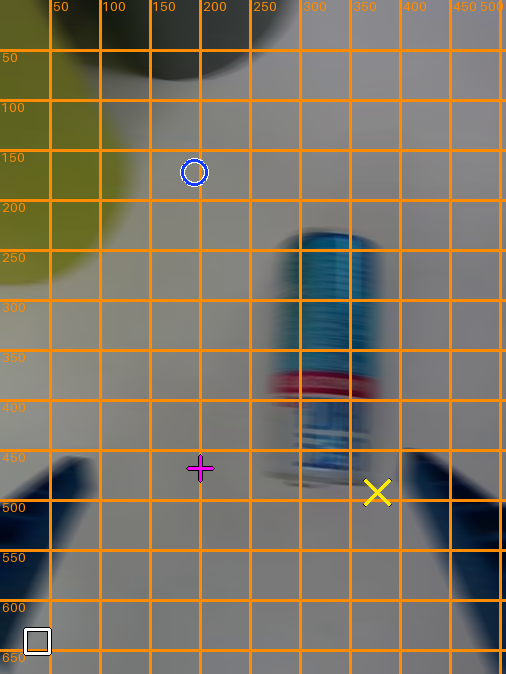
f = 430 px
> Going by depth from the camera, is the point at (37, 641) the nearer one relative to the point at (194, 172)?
Yes.
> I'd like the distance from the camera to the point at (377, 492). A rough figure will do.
233 millimetres.
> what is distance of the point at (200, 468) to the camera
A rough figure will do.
259 millimetres.
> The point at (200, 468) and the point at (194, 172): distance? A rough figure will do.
211 millimetres.
